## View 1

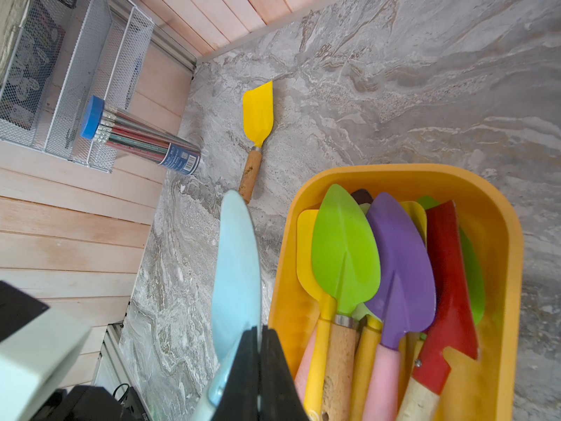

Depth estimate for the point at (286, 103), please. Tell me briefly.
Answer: Estimated at 0.372 m.
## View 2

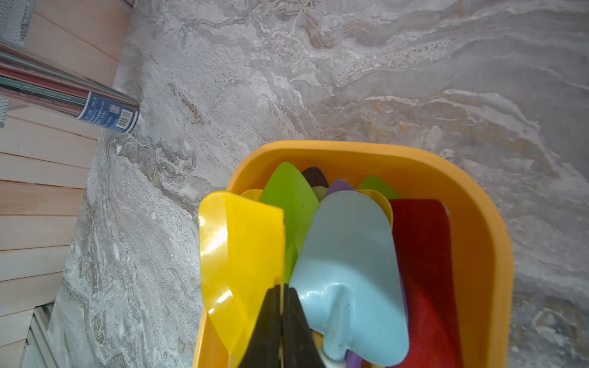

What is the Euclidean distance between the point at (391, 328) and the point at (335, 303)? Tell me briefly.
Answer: About 0.031 m, straight-line.
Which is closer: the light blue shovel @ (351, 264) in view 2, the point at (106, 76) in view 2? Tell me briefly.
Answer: The light blue shovel @ (351, 264) in view 2 is closer to the camera.
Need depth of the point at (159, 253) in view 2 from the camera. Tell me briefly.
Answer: Approximately 0.297 m.
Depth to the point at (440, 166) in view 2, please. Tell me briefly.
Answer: Depth: 0.101 m.
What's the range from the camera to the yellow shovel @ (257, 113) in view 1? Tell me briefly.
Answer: 0.384 m or so.
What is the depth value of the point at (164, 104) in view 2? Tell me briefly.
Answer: 0.341 m.
